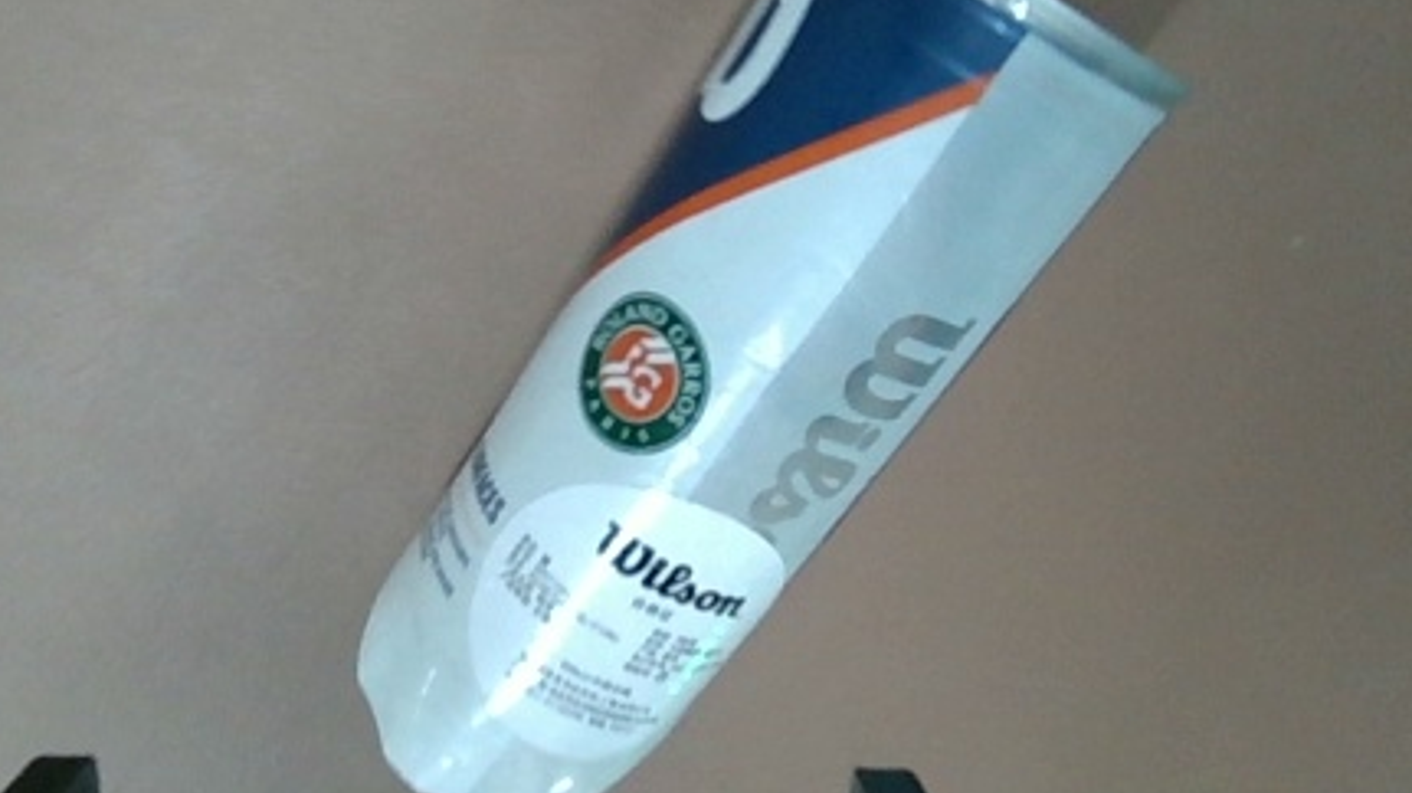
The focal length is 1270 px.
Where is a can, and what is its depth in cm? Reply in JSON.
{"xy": [909, 126], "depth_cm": 20.9}
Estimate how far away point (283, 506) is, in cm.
33.6
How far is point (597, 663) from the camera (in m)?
0.260
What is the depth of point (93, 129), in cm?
29.2
